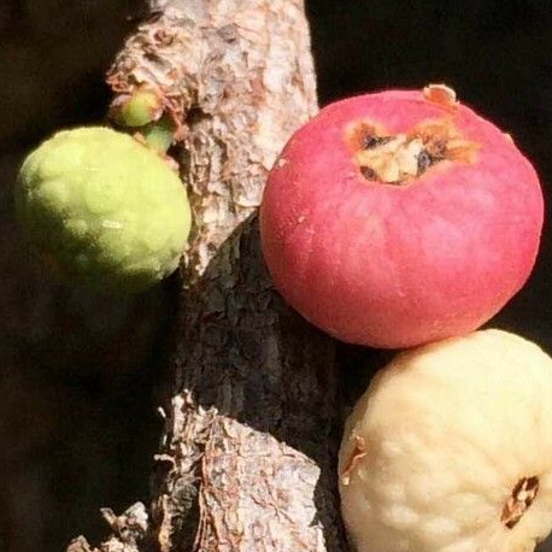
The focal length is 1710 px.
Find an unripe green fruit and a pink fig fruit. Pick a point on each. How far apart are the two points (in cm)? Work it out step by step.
Unripe green fruit: at (103, 209), depth: about 15.8 cm
Pink fig fruit: at (400, 218), depth: about 15.2 cm
Offset across the image: about 2.7 cm
Depth offset = 15.8 - 15.2 = 0.6 cm
Total distance = sqrt(offset across the image^2 + depth offset^2) = sqrt(2.7^2 + 0.6^2) = 2.8 cm
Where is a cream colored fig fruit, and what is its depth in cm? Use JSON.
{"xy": [457, 465], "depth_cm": 15.2}
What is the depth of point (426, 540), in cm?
15.3
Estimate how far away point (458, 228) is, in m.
0.152
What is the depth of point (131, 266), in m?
0.163
